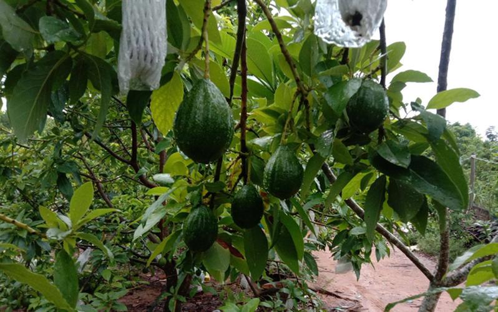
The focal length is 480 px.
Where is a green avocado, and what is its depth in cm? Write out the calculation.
Pixel: (203, 123)
Opposite edges: (202, 163), (205, 78)
Apparent size = √((205 - 202)² + (163 - 78)²) = 85 px
Real size ≈ 12.7 cm
Distance from the camera = focal length × real size / apparent size = 480 × 12.7 / 85 = 71.7 cm
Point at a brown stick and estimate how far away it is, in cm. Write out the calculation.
Pixel: (381, 228)
Opposite edges: (321, 168), (432, 278)
Apparent size = √((432 - 321)² + (278 - 168)²) = 156 px
Real size ≈ 43.9 cm
Distance from the camera = focal length × real size / apparent size = 480 × 43.9 / 156 = 135.1 cm
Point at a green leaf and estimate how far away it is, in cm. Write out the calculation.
Pixel: (424, 180)
Opposite edges: (374, 156), (463, 201)
Apparent size = √((463 - 374)² + (201 - 156)²) = 100 px
Real size ≈ 15.7 cm
Distance from the camera = focal length × real size / apparent size = 480 × 15.7 / 100 = 75.4 cm
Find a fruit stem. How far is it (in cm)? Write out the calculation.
Pixel: (288, 119)
Opposite edges: (281, 145), (297, 88)
Apparent size = √((297 - 281)² + (145 - 88)²) = 59 px
Real size ≈ 10.4 cm
Distance from the camera = focal length × real size / apparent size = 480 × 10.4 / 59 = 84.6 cm
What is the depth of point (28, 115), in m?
0.689
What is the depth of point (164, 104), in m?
0.867
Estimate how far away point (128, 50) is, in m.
0.539
